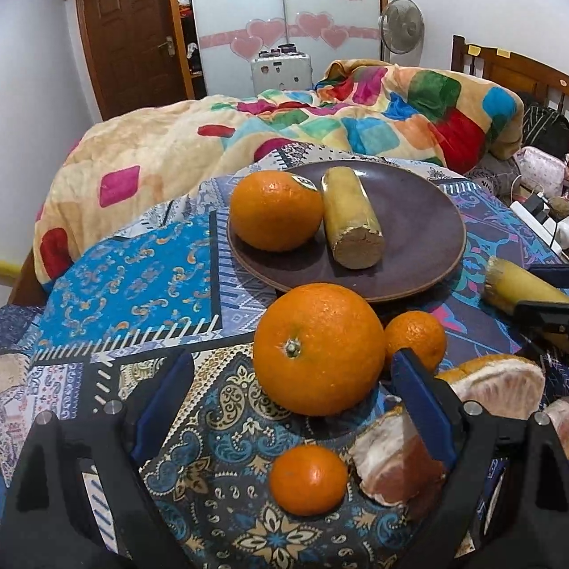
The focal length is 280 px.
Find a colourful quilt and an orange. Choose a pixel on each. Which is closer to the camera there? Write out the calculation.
Colourful quilt: pixel (141, 158), depth ≈ 45.3 cm
Orange: pixel (275, 209), depth ≈ 17.4 cm
Comparison: 17.4 < 45.3
Closer to the camera: orange
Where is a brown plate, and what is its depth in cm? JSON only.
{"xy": [421, 225], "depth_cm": 21.3}
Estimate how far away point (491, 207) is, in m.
0.236
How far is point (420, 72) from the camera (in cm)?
53.1
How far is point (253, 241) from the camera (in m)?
0.187
